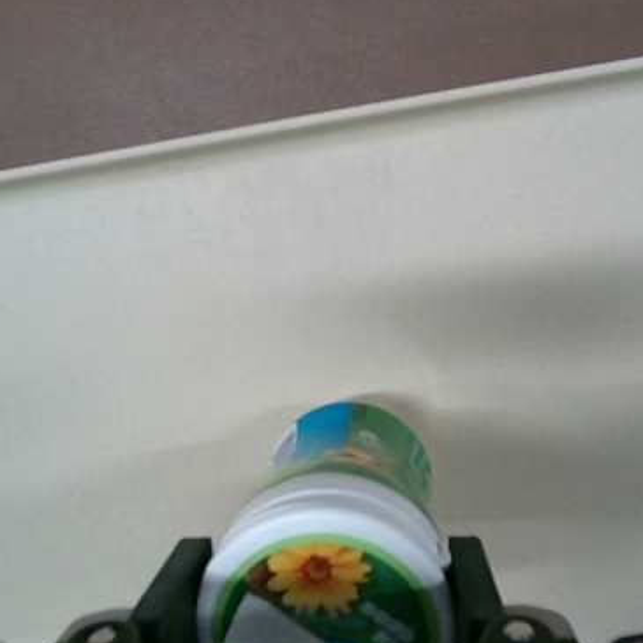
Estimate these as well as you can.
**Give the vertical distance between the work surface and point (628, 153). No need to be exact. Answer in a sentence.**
Relative to the work surface, the height of point (628, 153) is 0.00 m.

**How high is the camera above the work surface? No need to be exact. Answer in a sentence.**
The lens's height over the work surface is 0.23 m.

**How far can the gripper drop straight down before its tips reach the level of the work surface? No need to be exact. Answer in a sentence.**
To bring its tips level with the work surface, the hand must descend 0.09 m.

